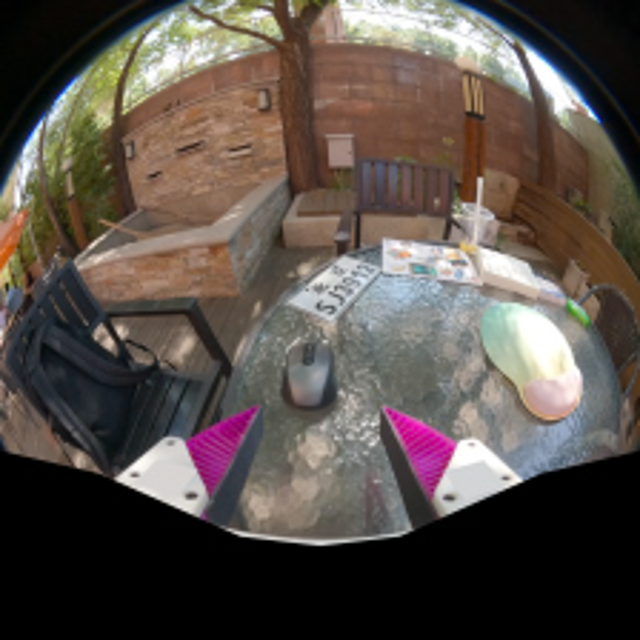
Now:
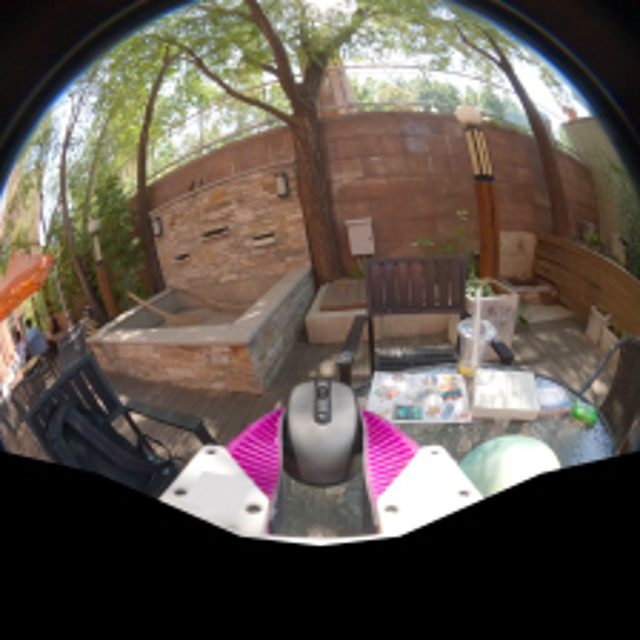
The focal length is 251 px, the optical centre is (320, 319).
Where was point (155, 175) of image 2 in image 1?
[130, 106]
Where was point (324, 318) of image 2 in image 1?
[301, 223]
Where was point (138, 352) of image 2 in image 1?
[112, 272]
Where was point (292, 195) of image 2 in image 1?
[273, 109]
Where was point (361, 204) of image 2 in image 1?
[343, 120]
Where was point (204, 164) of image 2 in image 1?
[181, 87]
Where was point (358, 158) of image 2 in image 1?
[345, 81]
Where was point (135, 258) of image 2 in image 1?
[106, 184]
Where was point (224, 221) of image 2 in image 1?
[200, 135]
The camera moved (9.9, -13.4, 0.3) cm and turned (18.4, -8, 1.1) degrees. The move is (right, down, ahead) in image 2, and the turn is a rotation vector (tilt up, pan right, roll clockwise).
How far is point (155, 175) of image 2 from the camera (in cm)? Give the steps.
Match in image 1: (130, 106)
Lens distortion: too large to triangulate
Depth by eye ≈ 319.2 cm
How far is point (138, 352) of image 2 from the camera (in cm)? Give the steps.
Match in image 1: (112, 272)
Lens distortion: too large to triangulate
Depth by eye ≈ 186.3 cm
